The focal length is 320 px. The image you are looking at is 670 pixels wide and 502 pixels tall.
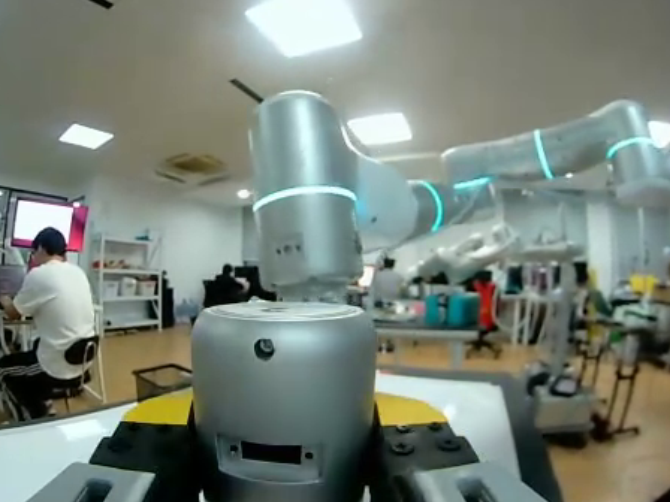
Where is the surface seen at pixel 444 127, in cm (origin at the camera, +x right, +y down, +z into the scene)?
(126.4, -136.9, 322.5)

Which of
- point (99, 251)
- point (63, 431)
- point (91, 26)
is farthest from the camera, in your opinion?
point (99, 251)

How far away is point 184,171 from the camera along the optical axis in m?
4.341

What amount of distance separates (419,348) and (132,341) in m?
3.862

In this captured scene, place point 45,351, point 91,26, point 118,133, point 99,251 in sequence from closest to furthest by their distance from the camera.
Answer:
point 45,351
point 91,26
point 118,133
point 99,251

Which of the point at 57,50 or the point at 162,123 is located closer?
the point at 57,50

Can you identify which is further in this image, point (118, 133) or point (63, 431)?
point (118, 133)

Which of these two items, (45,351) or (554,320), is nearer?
(45,351)

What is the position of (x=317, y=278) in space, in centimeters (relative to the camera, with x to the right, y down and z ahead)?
(-1.4, 2.3, 26.5)

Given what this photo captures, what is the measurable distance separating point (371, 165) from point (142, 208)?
5.385 m

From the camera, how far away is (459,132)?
3.285 m

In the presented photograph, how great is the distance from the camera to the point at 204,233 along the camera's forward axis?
571.5 cm

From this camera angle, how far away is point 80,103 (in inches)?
82.90

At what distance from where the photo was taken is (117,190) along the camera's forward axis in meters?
4.184

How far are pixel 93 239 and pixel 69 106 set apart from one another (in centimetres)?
243.4

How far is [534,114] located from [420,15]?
1.818 meters

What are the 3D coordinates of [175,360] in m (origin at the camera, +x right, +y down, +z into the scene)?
(-1.711, 1.212, 2.998)

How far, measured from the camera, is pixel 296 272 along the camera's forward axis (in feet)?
0.862

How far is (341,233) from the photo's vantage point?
0.915 feet

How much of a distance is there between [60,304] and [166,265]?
426.3 centimetres

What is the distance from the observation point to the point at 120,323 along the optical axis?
4.068 meters

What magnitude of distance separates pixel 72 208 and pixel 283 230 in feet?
7.848

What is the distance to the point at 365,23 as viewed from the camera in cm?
174.1
